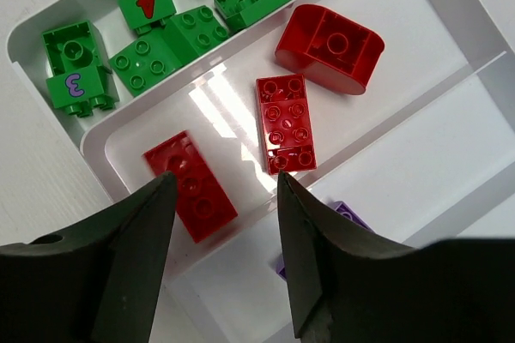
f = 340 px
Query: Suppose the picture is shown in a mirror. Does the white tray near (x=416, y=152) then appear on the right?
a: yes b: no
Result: b
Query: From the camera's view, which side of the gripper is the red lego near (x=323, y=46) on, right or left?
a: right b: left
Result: a
